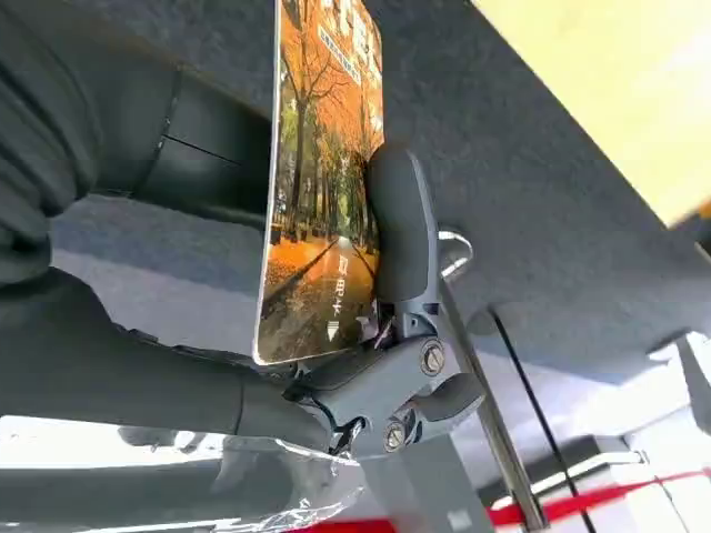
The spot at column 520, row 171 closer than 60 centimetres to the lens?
No

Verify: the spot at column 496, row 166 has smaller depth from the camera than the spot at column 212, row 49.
No

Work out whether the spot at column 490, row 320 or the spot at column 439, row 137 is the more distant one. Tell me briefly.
The spot at column 490, row 320 sits farther back.

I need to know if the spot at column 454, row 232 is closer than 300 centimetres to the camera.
Yes

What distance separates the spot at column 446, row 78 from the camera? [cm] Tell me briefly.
Its depth is about 115 centimetres.

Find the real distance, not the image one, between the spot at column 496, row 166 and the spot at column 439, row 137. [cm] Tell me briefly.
About 24 centimetres, straight-line.

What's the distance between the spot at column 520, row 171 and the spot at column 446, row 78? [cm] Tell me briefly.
~46 centimetres

